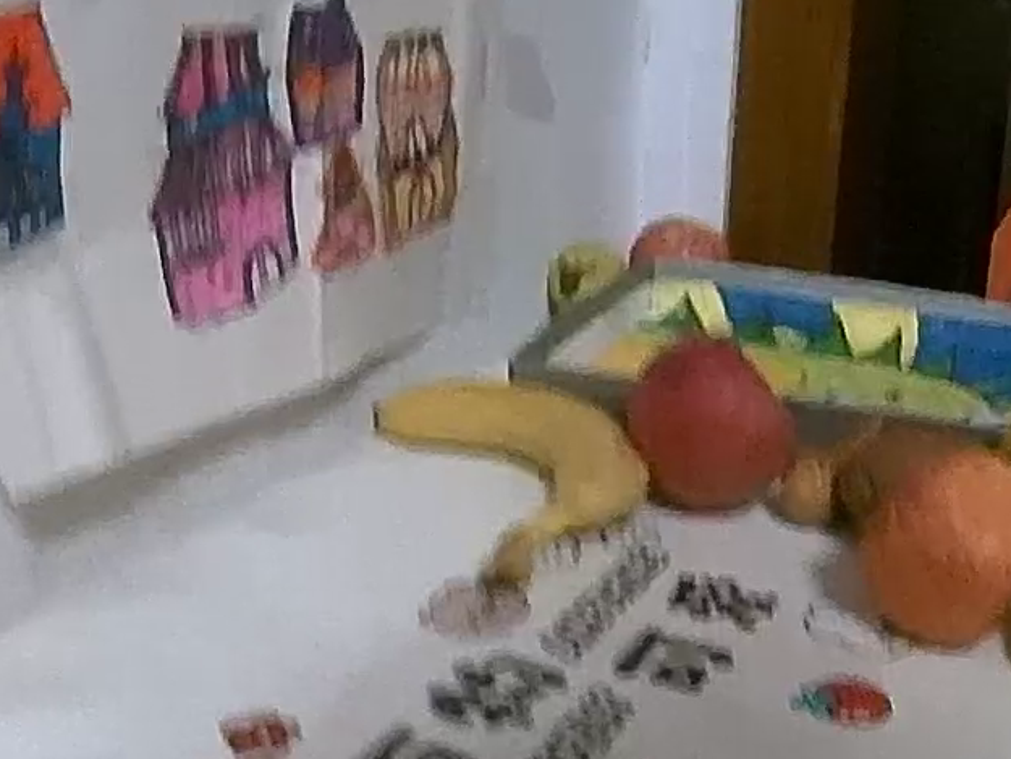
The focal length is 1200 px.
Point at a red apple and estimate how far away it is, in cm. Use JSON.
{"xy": [709, 424], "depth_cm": 45.2}
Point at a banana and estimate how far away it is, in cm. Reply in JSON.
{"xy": [544, 453], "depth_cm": 50.6}
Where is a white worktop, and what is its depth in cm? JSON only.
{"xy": [75, 696], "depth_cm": 33.4}
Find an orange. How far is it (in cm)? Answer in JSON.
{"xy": [956, 542], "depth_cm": 37.1}
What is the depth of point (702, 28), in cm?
78.9
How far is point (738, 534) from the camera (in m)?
0.470
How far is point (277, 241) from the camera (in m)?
0.461
